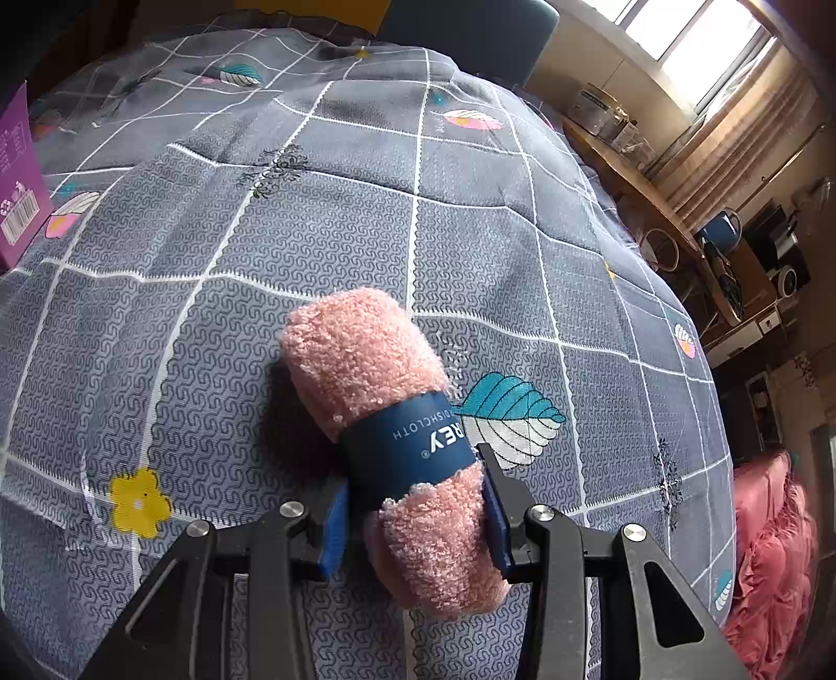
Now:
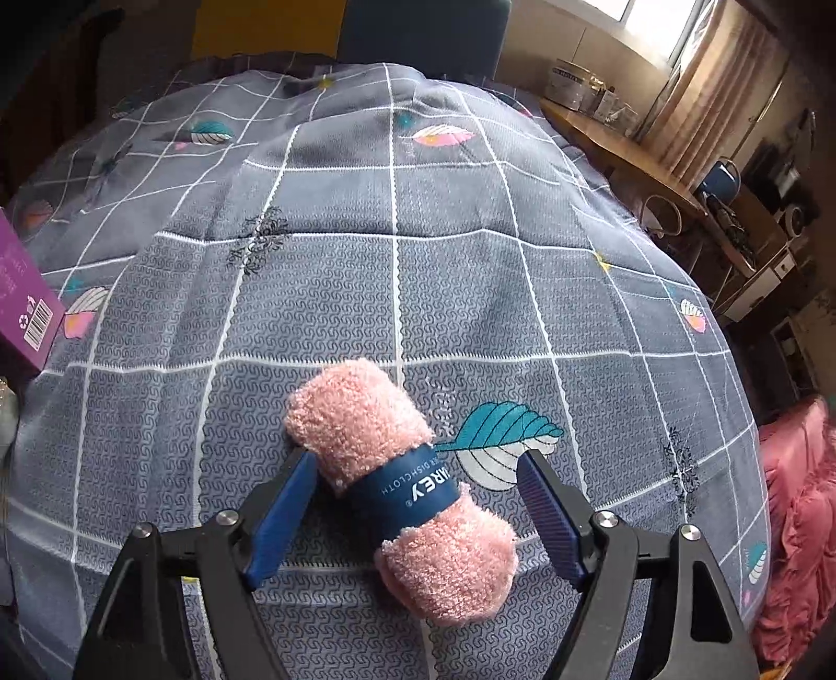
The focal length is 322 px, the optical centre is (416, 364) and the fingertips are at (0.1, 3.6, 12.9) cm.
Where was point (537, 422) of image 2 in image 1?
[541, 404]
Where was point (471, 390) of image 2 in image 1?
[483, 354]
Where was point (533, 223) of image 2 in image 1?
[550, 217]
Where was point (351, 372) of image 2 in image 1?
[371, 296]
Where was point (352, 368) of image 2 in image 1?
[371, 293]
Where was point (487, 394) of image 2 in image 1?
[497, 363]
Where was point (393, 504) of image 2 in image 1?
[405, 453]
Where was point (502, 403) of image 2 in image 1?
[509, 376]
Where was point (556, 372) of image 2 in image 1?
[562, 358]
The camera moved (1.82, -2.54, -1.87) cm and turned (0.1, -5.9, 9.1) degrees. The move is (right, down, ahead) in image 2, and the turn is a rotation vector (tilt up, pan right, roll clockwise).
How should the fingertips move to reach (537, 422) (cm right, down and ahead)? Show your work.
Match in image 1: (541, 404)
Lens distortion: small
Without the rotation = (541, 404) rotated by (-0.1, 5.9, -9.1) degrees = (586, 383)
Shift in x = 586 - 537 = 49 px
Pixels from centre = 586 - 416 = 170 px
Depth = (focal length * move right - pixels from centre * move ahead) / shift = (322 * 1.82 - 170 * (-1.87)) / 49 = (586.04 - (-317.9)) / 49 = 903.94 / 49 = 18.4 cm
Right of the camera ≈ 7.4 cm
Down from the camera ≈ 3.5 cm
Offset = (right, down, depth) - fingertips = (7.4, 3.5, 18.4) - (0.1, 3.6, 12.9) = (7.3, -0.1, 5.5) cm
Would the fingertips close on that exact spot? no
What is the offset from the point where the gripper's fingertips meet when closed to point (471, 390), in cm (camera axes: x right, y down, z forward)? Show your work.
Match in image 1: (483, 354)
Lens distortion: small
Without the rotation = (483, 354) rotated by (-0.1, 5.9, -9.1) degrees = (516, 341)
Shift in y = 341 - 390 = -49 px
Pixels from centre = 341 - 364 = -23 px
Depth = (focal length * move down - pixels from centre * move ahead) / shift = (322 * (-2.54) - (-23) * (-1.87)) / (-49) = (-817.88 - 43.01) / (-49) = -860.89 / (-49) = 17.6 cm
Right of the camera = (x - centre x) * depth / focal length = (471 - 416) * 17.6 / 322 = 3.0 cm
Down from the camera = (y - centre y) * depth / focal length = (390 - 364) * 17.6 / 322 = 1.4 cm
Offset = (right, down, depth) - fingertips = (3.0, 1.4, 17.6) - (0.1, 3.6, 12.9) = (2.9, -2.2, 4.7) cm
Would the fingertips close on that exact spot? no
